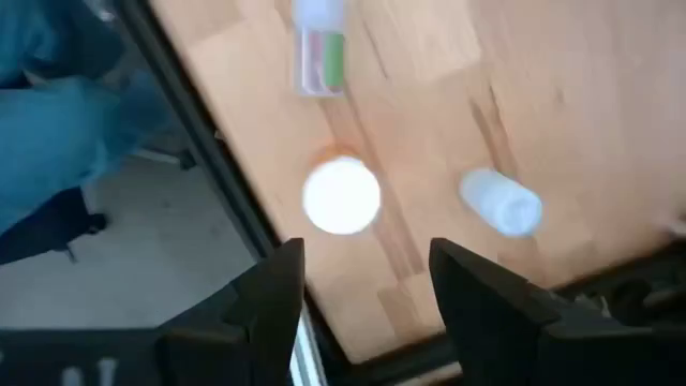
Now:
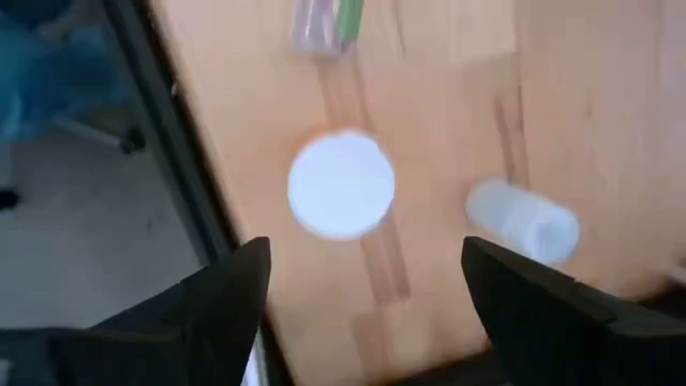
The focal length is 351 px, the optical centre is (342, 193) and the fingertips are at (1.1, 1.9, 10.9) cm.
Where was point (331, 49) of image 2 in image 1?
[326, 92]
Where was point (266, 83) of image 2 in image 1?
[281, 120]
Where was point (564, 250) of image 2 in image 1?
[531, 223]
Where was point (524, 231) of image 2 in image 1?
[496, 211]
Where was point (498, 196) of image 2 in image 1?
[481, 183]
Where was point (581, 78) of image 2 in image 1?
[547, 71]
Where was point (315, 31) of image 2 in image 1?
[311, 81]
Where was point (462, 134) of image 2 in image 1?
[447, 135]
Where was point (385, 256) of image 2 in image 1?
[397, 240]
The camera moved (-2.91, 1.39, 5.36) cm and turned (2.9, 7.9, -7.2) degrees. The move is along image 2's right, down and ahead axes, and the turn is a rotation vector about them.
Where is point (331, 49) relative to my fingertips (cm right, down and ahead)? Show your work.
In image 1: (326, 92)
Lens distortion: small
Corrected for the turn = (326, 92) rotated by (-2.9, -7.9, 7.2) degrees = (289, 106)
Shift in y = 106 − 49 = 57 px
Pixels from centre = 106 − 193 = -87 px
Depth = (focal length × move down − pixels from centre × move ahead) ÷ shift = (351 × 1.39 − (-87) × 5.36) ÷ 57 = (487.89 − (-466.32)) ÷ 57 = 954.21 ÷ 57 = 16.7 cm
Right of the camera = (x − centre x) × depth ÷ focal length = (331 − 342) × 16.7 ÷ 351 = -0.5 cm
Down from the camera = (y − centre y) × depth ÷ focal length = (49 − 193) × 16.7 ÷ 351 = -6.9 cm
From the fingertips = (right, down, depth) − fingertips = (-0.5, -6.9, 16.7) − (1.1, 1.9, 10.9) = (-1.6, -8.8, 5.8) cm
Between the fingers? no
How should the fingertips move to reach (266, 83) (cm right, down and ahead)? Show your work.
In image 1: (281, 120)
Lens distortion: small
Corrected for the turn = (281, 120) rotated by (-2.9, -7.9, 7.2) degrees = (239, 126)
Shift in y = 126 − 83 = 43 px
Pixels from centre = 126 − 193 = -67 px
Depth = (focal length × move down − pixels from centre × move ahead) ÷ shift = (351 × 1.39 − (-67) × 5.36) ÷ 43 = (487.89 − (-359.12)) ÷ 43 = 847.01 ÷ 43 = 19.7 cm
Right of the camera = (x − centre x) × depth ÷ focal length = (266 − 342) × 19.7 ÷ 351 = -4.3 cm
Down from the camera = (y − centre y) × depth ÷ focal length = (83 − 193) × 19.7 ÷ 351 = -6.2 cm
From the fingertips = (right, down, depth) − fingertips = (-4.3, -6.2, 19.7) − (1.1, 1.9, 10.9) = (-5.4, -8.1, 8.8) cm
Between the fingers? no
